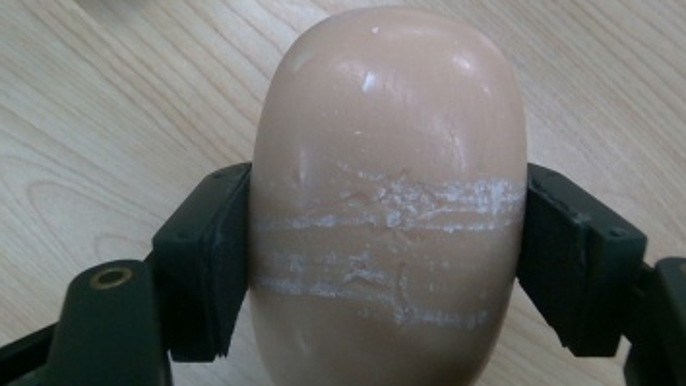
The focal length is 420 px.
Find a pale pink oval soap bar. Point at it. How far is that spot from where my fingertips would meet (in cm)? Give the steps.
Where the fingertips would meet: at (389, 204), depth ≈ 11.2 cm
Pale pink oval soap bar: at (392, 165), depth ≈ 7.8 cm
Ahead = object depth - fingertip depth = 7.8 - 11.2 = -3.4 cm
Right of the fingertips ≈ -0.2 cm
Down from the fingertips ≈ -0.9 cm
Total distance = √(ahead² + right² + down²) = √((-3.4)² + (-0.2)² + (-0.9)²) = 3.5 cm
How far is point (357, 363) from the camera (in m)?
0.081
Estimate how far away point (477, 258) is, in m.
0.080
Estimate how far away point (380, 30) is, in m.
0.082
